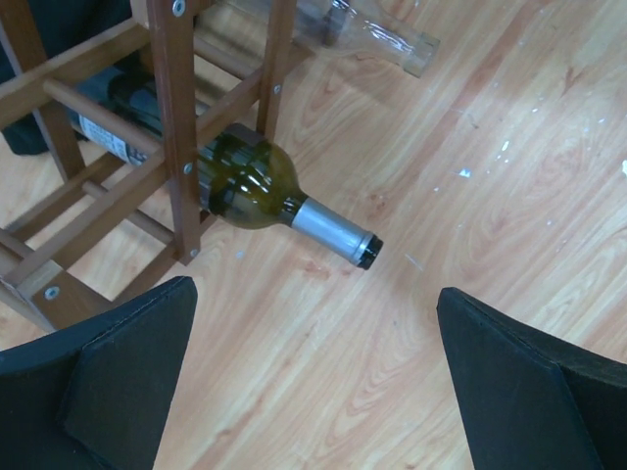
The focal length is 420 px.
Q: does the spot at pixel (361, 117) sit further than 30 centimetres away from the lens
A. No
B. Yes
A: B
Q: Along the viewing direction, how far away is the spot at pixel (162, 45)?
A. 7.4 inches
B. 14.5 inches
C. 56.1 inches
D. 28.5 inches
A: A
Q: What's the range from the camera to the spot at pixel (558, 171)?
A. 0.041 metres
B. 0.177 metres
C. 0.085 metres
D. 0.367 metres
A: D
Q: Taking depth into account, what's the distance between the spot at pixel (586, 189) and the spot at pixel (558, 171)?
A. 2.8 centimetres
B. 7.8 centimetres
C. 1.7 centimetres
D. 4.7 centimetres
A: A
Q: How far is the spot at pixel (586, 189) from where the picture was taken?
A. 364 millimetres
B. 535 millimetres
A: A
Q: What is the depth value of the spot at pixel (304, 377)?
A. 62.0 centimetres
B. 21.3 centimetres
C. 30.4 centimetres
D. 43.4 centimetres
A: D
